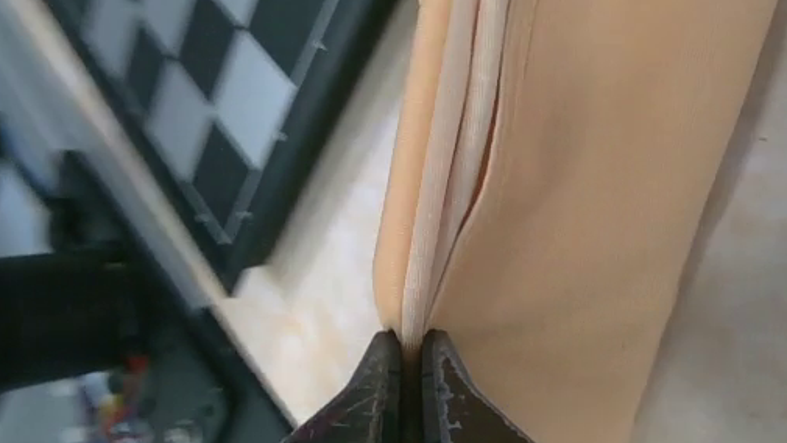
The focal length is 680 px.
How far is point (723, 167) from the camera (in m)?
0.155
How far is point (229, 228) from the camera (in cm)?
25.5
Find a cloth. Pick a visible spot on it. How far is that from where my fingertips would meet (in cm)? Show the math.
Where the fingertips would meet: pixel (417, 346), depth: about 14.9 cm
Cloth: pixel (574, 99), depth: about 13.9 cm
Forward = object depth - fingertip depth = 13.9 - 14.9 = -1.0 cm
Right of the fingertips: about 3.3 cm
Down from the fingertips: about -5.2 cm
Total distance = sqrt(forward^2 + right^2 + down^2) = sqrt((-1.0)^2 + 3.3^2 + (-5.2)^2) = 6.2 cm
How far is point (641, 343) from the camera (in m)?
0.160
